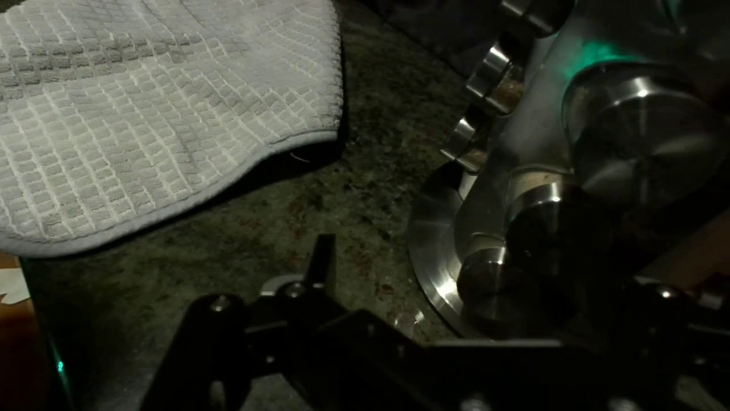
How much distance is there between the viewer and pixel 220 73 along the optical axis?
0.395 meters

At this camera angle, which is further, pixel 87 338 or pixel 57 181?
pixel 57 181

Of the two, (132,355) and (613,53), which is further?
(132,355)

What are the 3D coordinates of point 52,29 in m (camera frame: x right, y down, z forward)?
(-0.277, -0.156, 0.368)

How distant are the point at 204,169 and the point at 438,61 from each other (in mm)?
316

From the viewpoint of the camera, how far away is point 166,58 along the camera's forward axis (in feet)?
1.331

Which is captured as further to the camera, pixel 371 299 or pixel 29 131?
pixel 29 131

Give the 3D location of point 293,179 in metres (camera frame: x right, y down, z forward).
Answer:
(-0.062, -0.023, 0.350)

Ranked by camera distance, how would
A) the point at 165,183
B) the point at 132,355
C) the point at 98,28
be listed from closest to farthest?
the point at 132,355 → the point at 165,183 → the point at 98,28

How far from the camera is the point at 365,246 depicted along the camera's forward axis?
1.055ft

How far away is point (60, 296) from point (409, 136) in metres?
0.303

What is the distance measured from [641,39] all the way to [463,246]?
15.8cm

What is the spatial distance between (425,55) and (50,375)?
0.468m

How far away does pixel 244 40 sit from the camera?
45.6 cm

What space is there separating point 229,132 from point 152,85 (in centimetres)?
9.3

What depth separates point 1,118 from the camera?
1.073 feet

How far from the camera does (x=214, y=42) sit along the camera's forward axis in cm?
43.5

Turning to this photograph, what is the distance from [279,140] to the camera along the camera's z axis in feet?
1.079

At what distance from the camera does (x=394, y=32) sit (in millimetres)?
534

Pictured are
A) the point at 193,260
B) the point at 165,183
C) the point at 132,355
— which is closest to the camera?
the point at 132,355

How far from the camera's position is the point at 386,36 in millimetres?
525

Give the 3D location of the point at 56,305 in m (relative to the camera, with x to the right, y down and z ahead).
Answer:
(-0.190, 0.060, 0.256)

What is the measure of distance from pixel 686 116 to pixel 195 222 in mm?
290
